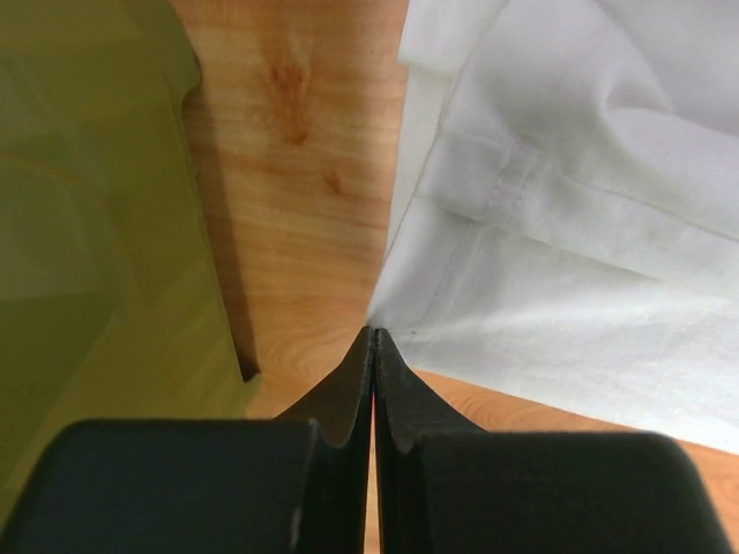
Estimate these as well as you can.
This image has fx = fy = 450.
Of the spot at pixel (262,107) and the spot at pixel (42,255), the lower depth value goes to the spot at pixel (42,255).
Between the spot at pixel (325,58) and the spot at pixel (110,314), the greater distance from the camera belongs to the spot at pixel (325,58).
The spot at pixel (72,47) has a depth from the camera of 98 millimeters.
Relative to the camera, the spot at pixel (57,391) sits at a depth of 94 millimeters.
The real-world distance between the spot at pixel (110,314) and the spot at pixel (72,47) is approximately 60 millimeters.
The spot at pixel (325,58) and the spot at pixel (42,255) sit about 93 millimeters from each other.
